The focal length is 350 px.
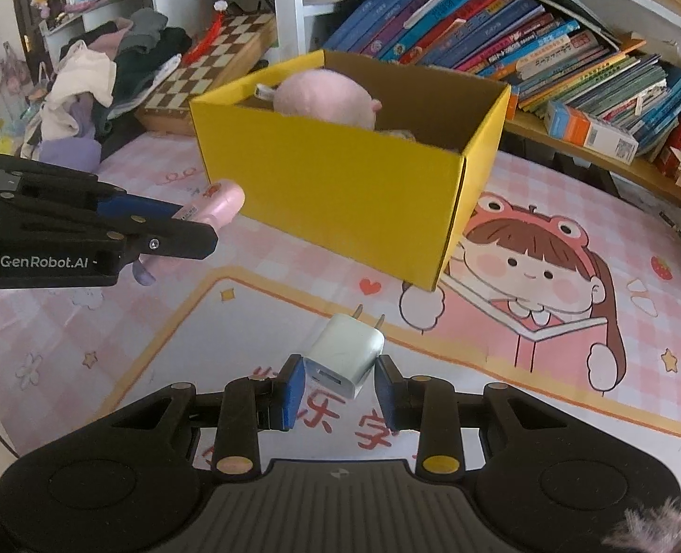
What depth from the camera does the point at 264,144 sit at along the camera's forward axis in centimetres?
25.2

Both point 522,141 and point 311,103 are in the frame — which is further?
point 522,141

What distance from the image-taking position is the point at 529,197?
361 millimetres

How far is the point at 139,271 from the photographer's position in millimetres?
164

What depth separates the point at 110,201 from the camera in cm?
15.0

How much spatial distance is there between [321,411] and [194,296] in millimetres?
141

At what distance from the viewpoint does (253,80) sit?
1.021ft

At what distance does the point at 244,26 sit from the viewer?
0.493 m

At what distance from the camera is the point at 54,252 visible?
85 mm

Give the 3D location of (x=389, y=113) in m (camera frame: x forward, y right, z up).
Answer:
(0.400, 0.061, 0.202)

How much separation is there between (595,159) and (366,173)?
1.280 ft

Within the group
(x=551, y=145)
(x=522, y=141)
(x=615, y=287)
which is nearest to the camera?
(x=615, y=287)

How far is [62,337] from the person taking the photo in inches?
9.39

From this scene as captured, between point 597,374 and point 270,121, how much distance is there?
31.3 cm

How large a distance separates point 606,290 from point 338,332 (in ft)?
0.937

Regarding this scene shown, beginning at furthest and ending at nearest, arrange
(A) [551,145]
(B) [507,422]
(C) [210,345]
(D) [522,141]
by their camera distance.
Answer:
(D) [522,141], (A) [551,145], (C) [210,345], (B) [507,422]

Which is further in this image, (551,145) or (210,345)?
(551,145)

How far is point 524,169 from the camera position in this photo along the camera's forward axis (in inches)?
15.98

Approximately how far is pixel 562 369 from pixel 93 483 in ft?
0.903

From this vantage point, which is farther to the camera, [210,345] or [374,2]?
[374,2]

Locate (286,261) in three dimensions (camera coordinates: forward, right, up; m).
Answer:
(0.294, -0.046, 0.013)

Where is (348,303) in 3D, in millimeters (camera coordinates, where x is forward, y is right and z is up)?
(264, 6, -20)

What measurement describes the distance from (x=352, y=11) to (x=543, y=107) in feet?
1.191
